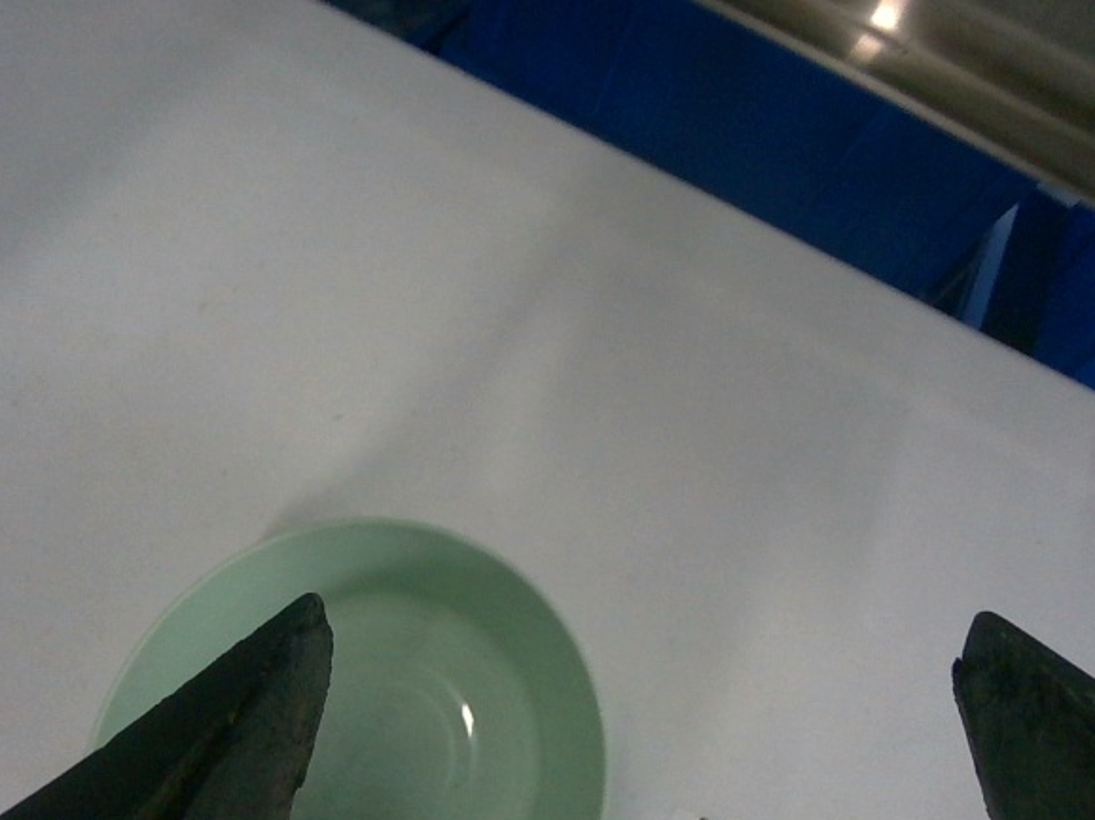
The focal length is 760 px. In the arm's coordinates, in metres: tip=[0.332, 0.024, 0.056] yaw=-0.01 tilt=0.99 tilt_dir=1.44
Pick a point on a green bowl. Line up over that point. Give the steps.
Green bowl: at (434, 724)
Spot straight below the gripper: (527, 726)
Error right in the picture ≈ -0.027 m
Error up in the picture ≈ 0.001 m
Picture right, in the arm's axes = (cos(yaw), sin(yaw)) = (cos(-0.01), sin(-0.01)) = (1.000, -0.010)
Picture up, in the arm's axes = (-sin(yaw), cos(yaw)) = (0.010, 1.000)
Move = error right × picture right + error up × picture up = -0.027 × (1.000, -0.010) + 0.001 × (0.010, 1.000) = (-0.027, 0.001) m
Goal = tip + move = (0.332, 0.024) + (-0.027, 0.001) = (0.305, 0.025) m
Distance to move = √((-0.027)² + 0.001²) = 0.027 m
Lined up before moving (within 0.02 m)? 0.027 ≥ 0.02, so no
